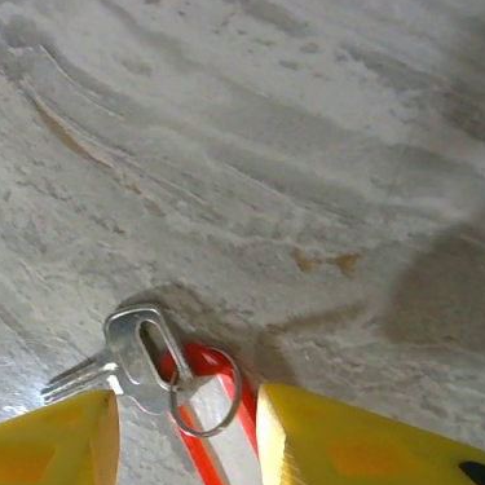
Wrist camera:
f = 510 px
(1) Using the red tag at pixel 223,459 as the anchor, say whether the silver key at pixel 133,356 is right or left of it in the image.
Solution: Left
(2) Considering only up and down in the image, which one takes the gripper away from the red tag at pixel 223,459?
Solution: Up
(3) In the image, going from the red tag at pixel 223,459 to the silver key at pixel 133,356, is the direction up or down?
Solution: Up
